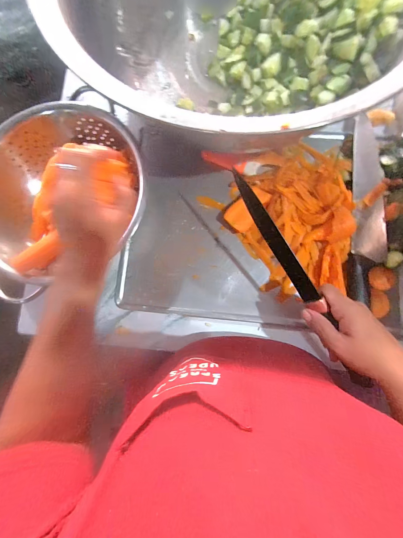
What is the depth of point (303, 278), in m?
0.305
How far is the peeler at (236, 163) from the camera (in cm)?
42.6
